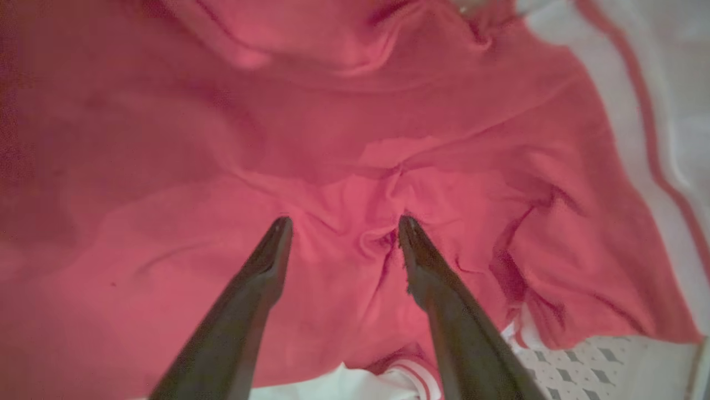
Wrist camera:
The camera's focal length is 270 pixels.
Q: distance camera the point at (389,375)
I need it in cm. A rough figure will do.
A: 16 centimetres
